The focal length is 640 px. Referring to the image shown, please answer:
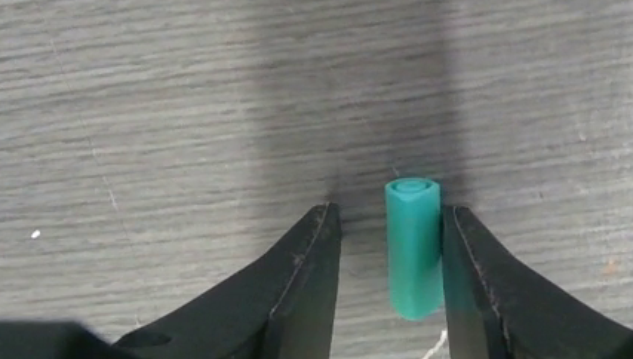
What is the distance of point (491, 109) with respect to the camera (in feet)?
0.452

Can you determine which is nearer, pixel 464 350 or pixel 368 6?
pixel 464 350

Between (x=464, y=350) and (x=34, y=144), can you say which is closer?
(x=464, y=350)

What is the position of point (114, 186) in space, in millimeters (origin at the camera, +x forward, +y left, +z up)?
(159, 47, -1)

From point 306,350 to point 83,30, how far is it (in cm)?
9.2

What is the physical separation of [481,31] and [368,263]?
2.37 inches

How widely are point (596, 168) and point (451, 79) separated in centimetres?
3.9

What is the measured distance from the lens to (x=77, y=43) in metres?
0.149

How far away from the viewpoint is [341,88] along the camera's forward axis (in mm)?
142

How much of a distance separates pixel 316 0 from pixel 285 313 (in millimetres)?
76

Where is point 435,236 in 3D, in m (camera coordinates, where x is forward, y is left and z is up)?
(0.143, -0.027, -0.013)

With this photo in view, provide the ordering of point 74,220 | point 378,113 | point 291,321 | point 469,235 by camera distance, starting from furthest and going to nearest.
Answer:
point 74,220
point 378,113
point 469,235
point 291,321

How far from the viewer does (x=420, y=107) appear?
0.460 feet

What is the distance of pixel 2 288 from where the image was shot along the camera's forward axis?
17.3 cm

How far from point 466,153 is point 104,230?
0.291 ft

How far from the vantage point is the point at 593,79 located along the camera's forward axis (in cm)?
13.2

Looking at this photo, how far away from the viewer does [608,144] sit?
0.445 feet

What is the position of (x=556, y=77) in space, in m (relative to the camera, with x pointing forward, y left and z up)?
(0.133, -0.052, 0.022)

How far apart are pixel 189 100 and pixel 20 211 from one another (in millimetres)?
52

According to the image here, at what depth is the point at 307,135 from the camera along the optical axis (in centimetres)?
14.7

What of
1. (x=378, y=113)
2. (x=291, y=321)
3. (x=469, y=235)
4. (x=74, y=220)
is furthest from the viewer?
(x=74, y=220)

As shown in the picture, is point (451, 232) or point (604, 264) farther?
point (604, 264)

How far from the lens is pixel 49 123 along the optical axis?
0.156 meters
